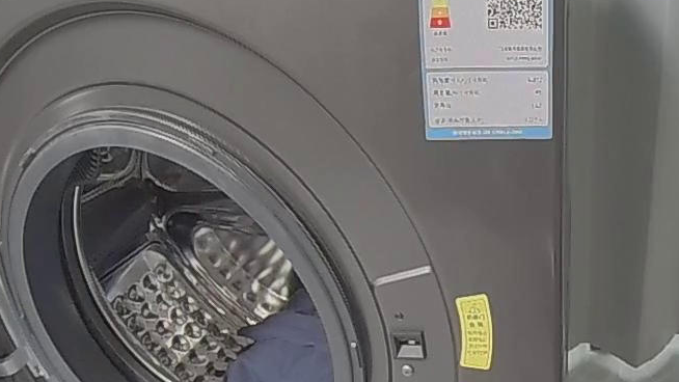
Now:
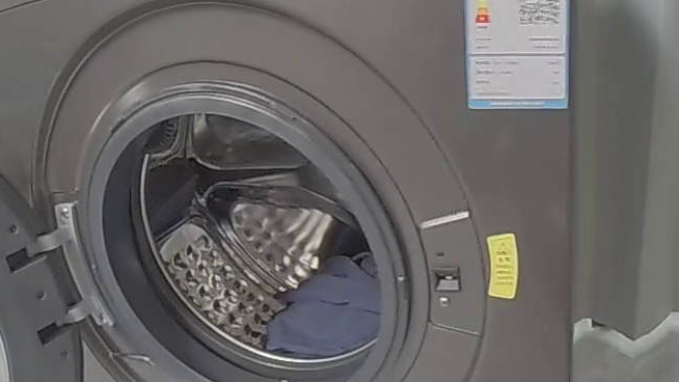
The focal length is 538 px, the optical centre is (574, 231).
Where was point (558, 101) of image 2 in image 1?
[538, 127]
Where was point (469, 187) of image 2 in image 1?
[429, 235]
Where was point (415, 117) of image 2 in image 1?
[361, 151]
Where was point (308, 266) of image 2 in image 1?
[280, 295]
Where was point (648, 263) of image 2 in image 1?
[651, 287]
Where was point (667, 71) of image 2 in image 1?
[672, 76]
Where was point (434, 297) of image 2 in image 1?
[395, 364]
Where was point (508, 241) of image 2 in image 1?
[479, 302]
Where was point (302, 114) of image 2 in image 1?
[227, 146]
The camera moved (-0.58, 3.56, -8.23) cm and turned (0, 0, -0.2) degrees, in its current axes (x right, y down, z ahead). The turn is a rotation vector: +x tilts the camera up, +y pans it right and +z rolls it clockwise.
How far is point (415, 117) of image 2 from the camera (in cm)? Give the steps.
Match in image 1: (361, 151)
Lens distortion: too large to triangulate
Depth ≈ 36.8 cm
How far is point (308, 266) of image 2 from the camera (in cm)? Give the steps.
Match in image 1: (280, 295)
Lens distortion: too large to triangulate
Depth ≈ 76.0 cm
